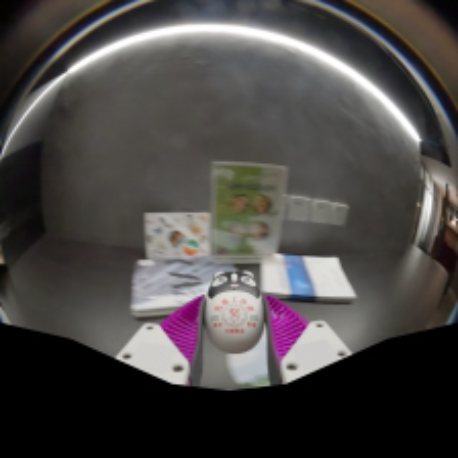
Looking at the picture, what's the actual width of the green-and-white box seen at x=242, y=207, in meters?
Approximately 0.218 meters.
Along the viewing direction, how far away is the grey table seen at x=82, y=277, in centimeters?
Looks like 38.8 centimeters.
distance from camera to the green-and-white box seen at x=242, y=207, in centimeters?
Maybe 52.3 centimeters.
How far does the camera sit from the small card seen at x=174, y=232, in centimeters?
56.4 centimeters.
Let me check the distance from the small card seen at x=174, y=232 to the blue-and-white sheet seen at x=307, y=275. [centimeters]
Looks like 44.7 centimeters.
